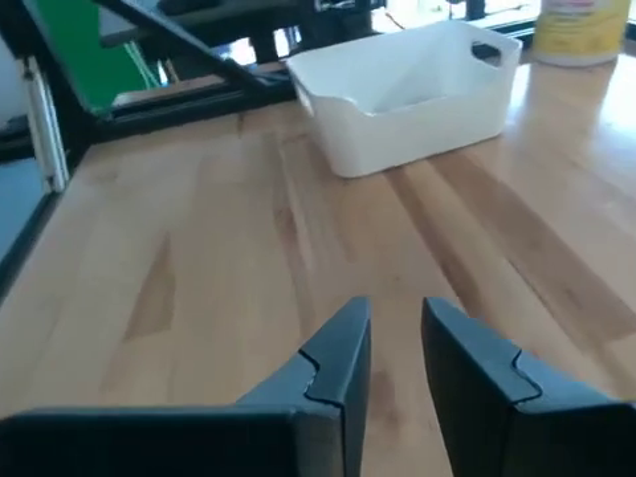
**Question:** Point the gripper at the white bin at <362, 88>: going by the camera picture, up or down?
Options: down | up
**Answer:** up

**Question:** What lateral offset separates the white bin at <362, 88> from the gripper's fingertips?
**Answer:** 0.4 inches left

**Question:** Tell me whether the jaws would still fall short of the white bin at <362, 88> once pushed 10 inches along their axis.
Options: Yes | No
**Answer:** Yes

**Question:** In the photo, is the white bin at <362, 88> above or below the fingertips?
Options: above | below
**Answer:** above

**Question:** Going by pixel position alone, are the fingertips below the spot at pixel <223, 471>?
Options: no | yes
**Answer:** no

